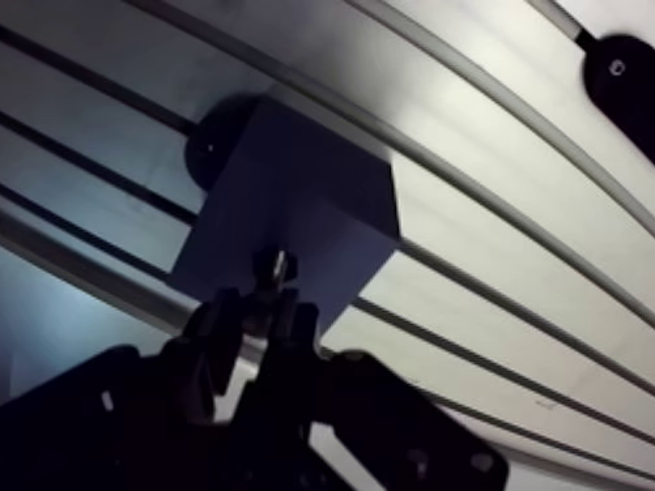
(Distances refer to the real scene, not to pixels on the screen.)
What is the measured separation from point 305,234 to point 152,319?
0.549 ft

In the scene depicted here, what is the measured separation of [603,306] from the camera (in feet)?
0.99

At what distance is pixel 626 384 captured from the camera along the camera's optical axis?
1.142ft

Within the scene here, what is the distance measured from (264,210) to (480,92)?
12.1 centimetres

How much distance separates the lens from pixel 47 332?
32.5 cm

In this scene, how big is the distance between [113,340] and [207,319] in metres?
0.21

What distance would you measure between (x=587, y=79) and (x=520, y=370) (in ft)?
0.70

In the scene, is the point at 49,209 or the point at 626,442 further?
the point at 626,442

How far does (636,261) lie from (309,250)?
220 mm

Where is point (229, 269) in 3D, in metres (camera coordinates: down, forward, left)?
(0.010, 0.207, 0.041)

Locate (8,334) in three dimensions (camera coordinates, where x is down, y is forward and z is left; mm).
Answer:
(68, 332, 252)

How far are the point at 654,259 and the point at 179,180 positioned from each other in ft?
0.97

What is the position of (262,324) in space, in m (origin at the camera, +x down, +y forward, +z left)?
(0.028, 0.178, 0.024)

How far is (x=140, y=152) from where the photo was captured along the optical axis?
10.06 inches

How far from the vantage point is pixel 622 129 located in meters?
0.23

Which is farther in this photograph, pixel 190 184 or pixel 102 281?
pixel 102 281

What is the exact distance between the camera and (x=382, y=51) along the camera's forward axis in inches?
8.67

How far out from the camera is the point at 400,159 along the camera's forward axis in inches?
9.91

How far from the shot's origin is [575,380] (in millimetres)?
345

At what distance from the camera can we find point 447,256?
284 millimetres

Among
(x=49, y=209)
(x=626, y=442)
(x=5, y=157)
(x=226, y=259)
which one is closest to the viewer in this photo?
(x=226, y=259)

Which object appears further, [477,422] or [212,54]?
[477,422]

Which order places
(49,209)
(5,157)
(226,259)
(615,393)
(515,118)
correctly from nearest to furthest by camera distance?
(226,259) < (515,118) < (5,157) < (49,209) < (615,393)
